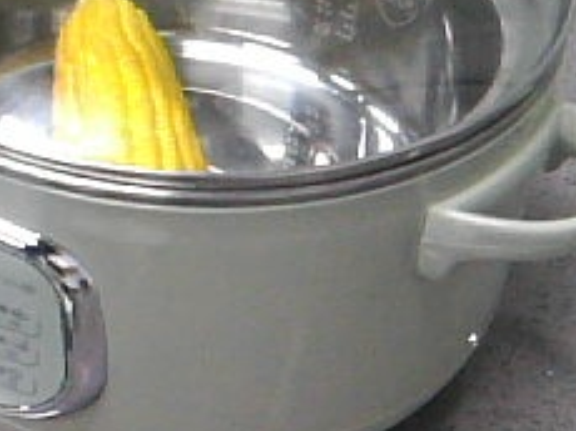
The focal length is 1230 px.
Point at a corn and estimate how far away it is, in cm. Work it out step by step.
Location: (121, 114)
Endpoints: (56, 76), (176, 76)
Size in the image = 176 - 56 = 120 px
Real size ≈ 4.3 cm
Distance = focal length * real size / size in the image = 1230 * 4.3 / 120 = 44.1 cm
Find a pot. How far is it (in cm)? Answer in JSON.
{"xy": [266, 276], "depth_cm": 33.2}
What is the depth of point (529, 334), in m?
0.48
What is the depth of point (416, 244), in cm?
34.2
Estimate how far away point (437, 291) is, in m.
0.36
